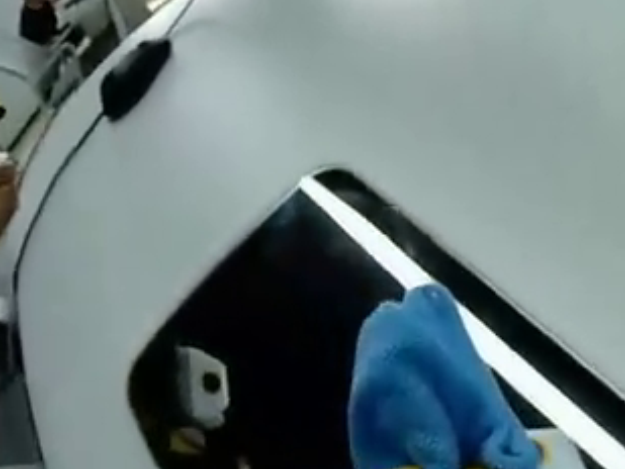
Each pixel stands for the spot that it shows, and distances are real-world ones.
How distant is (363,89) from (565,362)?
178 millimetres

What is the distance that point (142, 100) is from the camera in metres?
0.37

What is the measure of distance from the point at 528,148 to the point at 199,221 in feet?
0.57

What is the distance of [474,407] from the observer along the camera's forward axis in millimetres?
106

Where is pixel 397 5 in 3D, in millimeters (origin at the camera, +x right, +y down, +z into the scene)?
(50, -165, 270)

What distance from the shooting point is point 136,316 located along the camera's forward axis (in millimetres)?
228

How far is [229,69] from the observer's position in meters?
0.32

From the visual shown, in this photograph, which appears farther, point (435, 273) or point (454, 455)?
point (435, 273)

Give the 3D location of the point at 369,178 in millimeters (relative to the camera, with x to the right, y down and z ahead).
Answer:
(26, -26, 196)

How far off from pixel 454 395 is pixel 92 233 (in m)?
0.29

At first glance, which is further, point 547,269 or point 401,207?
point 401,207

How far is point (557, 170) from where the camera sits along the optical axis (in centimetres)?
15.5

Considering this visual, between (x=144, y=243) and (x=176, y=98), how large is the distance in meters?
0.14

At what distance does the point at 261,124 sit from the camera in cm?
25.6

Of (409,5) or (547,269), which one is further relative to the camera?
(409,5)

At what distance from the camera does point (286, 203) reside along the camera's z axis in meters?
0.21

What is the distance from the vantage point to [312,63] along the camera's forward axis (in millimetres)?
269

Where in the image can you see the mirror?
(278,374)
